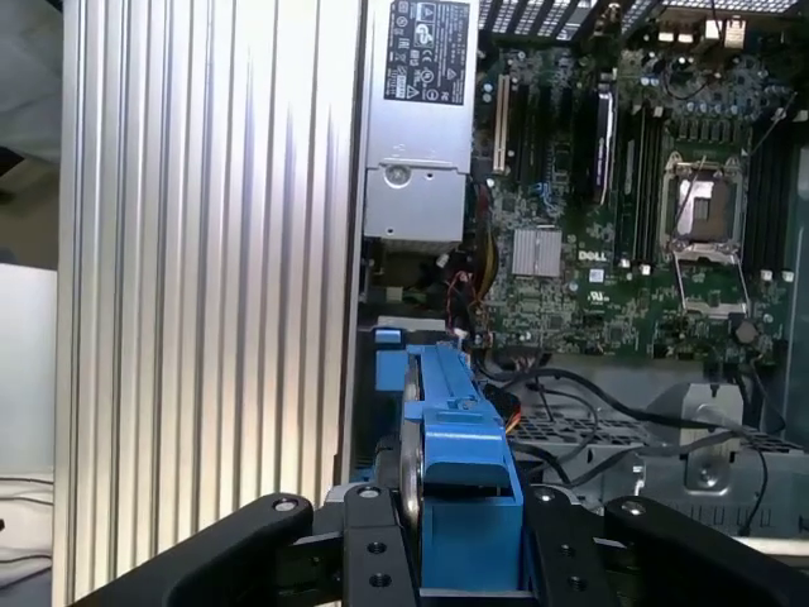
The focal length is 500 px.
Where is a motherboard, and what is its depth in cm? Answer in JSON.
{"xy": [655, 258], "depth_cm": 46.3}
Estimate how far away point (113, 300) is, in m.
0.478
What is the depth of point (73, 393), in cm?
48.5
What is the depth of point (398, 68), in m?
0.308
